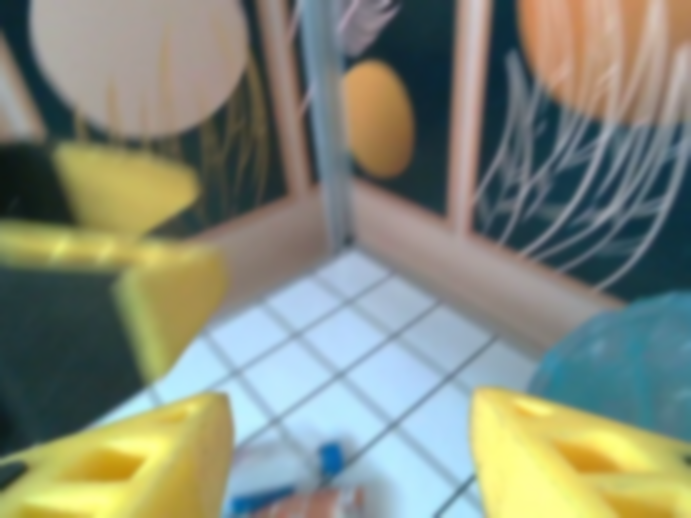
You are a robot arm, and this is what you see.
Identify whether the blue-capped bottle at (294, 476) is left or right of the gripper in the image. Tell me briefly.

Left!

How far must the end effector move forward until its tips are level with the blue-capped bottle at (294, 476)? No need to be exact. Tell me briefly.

Close to 25 cm.

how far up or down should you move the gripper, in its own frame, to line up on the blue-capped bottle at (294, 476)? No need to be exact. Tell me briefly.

35 cm down in the wrist view.

